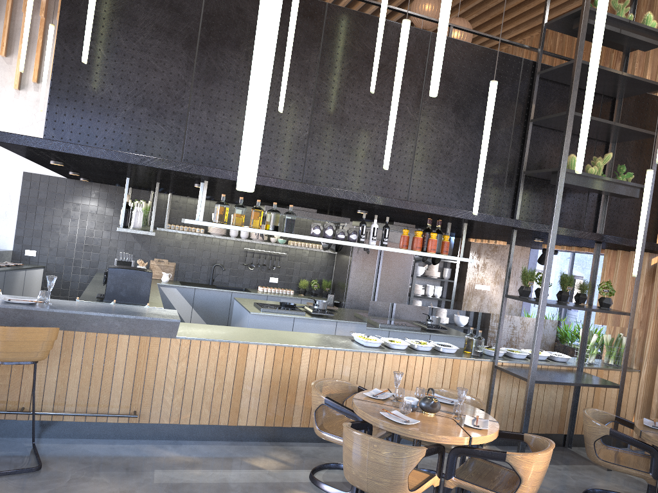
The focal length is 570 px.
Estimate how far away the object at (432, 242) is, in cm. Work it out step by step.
Edges: (434, 232), (430, 253)
Real size ≈ 22.3 cm
Apparent size = √((434 − 430)² + (253 − 232)²) = 21 px
Distance from the camera = focal length × real size ÷ apparent size = 570 × 22.3 ÷ 21 = 605.3 cm
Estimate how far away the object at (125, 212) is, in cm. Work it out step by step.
Edges: (129, 192), (125, 228)
Real size ≈ 41.3 cm
Apparent size = √((129 − 125)² + (228 − 192)²) = 36 px
Distance from the camera = focal length × real size ÷ apparent size = 570 × 41.3 ÷ 36 = 653.9 cm
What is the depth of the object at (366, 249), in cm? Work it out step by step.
Edges: (366, 231), (368, 253)
Real size ≈ 31.1 cm
Apparent size = √((368 − 366)² + (253 − 231)²) = 22 px
Distance from the camera = focal length × real size ÷ apparent size = 570 × 31.1 ÷ 22 = 805.8 cm
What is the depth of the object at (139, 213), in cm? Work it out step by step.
Edges: (140, 202), (139, 228)
Real size ≈ 31.0 cm
Apparent size = √((140 − 139)² + (228 − 202)²) = 26 px
Distance from the camera = focal length × real size ÷ apparent size = 570 × 31.0 ÷ 26 = 679.6 cm
